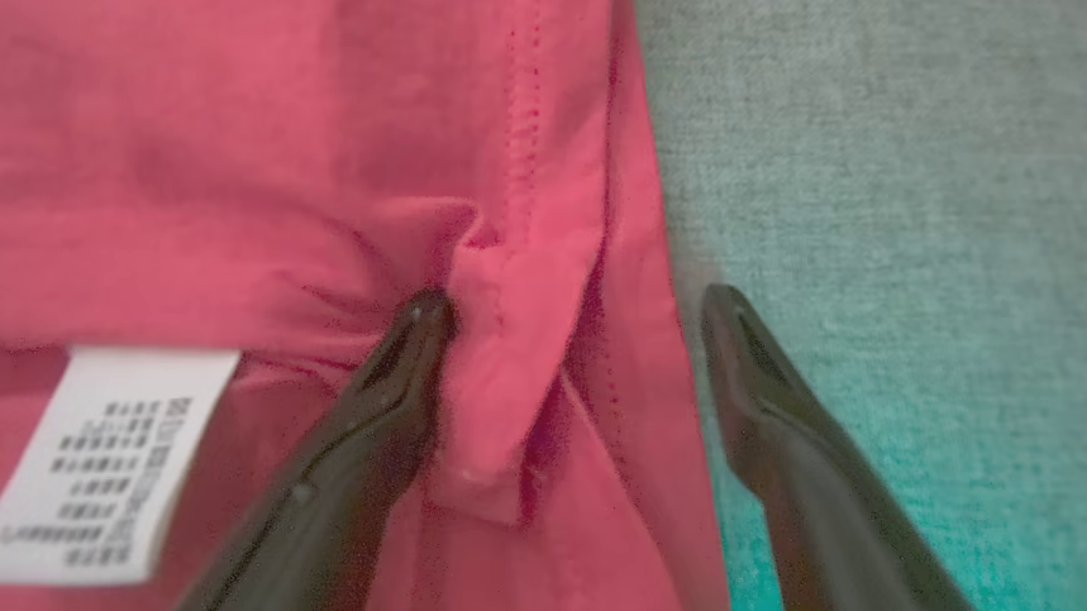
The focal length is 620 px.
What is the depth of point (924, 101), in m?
0.105
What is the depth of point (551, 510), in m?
0.087
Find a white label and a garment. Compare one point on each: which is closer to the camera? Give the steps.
White label: at (96, 458), depth ≈ 7.5 cm
Garment: at (198, 68), depth ≈ 9.9 cm
Depths: 7.5 < 9.9
Closer to the camera: white label
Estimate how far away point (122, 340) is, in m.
0.088
